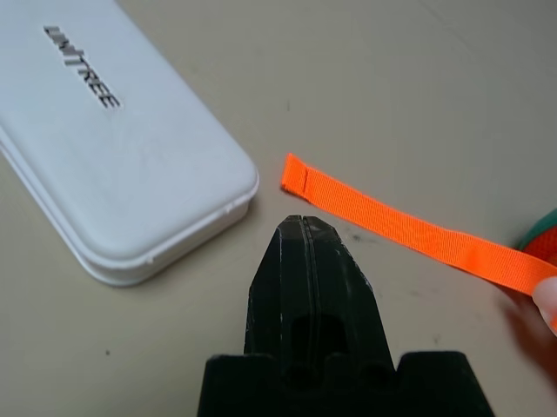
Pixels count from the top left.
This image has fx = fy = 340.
### If you measured straight from the orange strap located at [410, 228] to the spot at [70, 29] with a ruler, what would you get? No need to be exact.
23 centimetres.

### Distance of the spot at [162, 206] relative to the spot at [291, 287]? No need to be exact.
9 centimetres.

### The spot at [63, 28] further away than the orange strap located at [410, 228]?
No.

